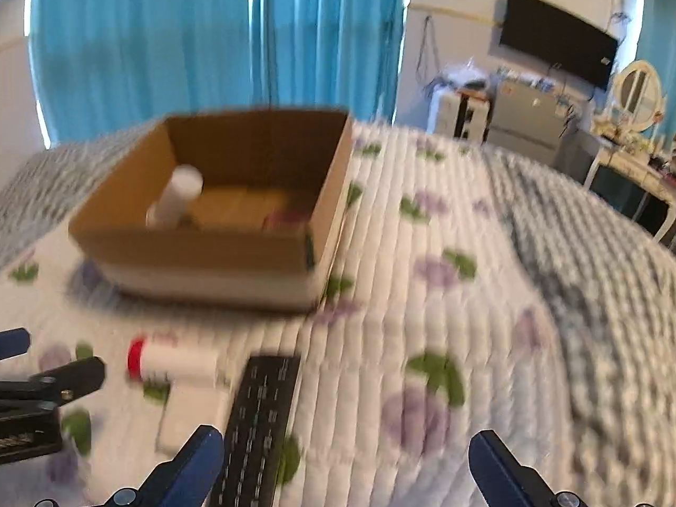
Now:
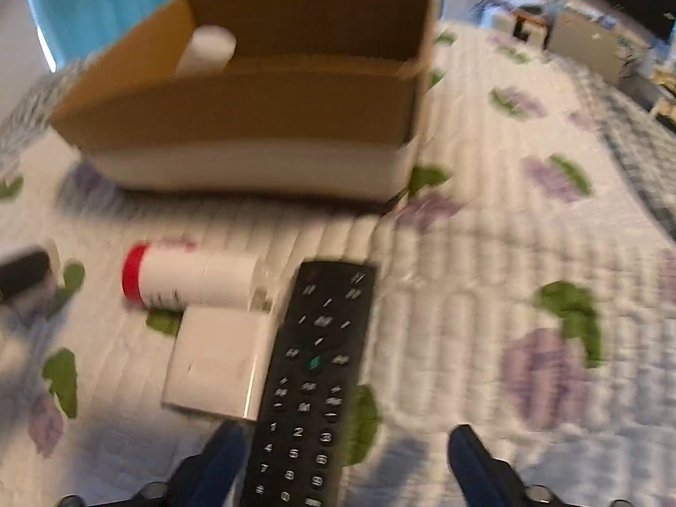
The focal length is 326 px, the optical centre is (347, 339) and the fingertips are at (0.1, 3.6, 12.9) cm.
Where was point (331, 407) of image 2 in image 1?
[266, 448]
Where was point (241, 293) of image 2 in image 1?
[209, 376]
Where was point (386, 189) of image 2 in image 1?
[305, 303]
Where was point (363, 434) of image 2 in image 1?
[289, 465]
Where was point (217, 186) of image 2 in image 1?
[191, 298]
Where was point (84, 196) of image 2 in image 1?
[90, 290]
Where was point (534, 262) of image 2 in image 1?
[405, 342]
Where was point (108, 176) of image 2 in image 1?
[109, 277]
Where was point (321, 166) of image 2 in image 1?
[260, 289]
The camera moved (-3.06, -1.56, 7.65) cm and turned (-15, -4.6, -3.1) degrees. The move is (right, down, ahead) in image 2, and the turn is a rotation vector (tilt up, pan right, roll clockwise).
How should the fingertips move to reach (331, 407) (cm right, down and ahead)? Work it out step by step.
Same point in image 1: (266, 448)
Lens distortion: too large to triangulate
Depth ≈ 13.3 cm
Right of the camera = (x - centre x) * depth / focal length = (331 - 347) * 13.3 / 326 = -0.7 cm
Down from the camera = (y - centre y) * depth / focal length = (407 - 339) * 13.3 / 326 = 2.8 cm
Offset = (right, down, depth) - fingertips = (-0.7, 2.8, 13.3) - (0.1, 3.6, 12.9) = (-0.8, -0.8, 0.4) cm
Would closing now pinch that exact spot? maybe
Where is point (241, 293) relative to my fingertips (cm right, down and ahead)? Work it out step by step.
Same point in image 1: (209, 376)
Lens distortion: too large to triangulate
Depth ≈ 14.6 cm
Right of the camera ≈ -5.0 cm
Down from the camera ≈ -2.2 cm
Offset = (right, down, depth) - fingertips = (-5.0, -2.2, 14.6) - (0.1, 3.6, 12.9) = (-5.1, -5.8, 1.7) cm
Would closing now pinch that exact spot? no
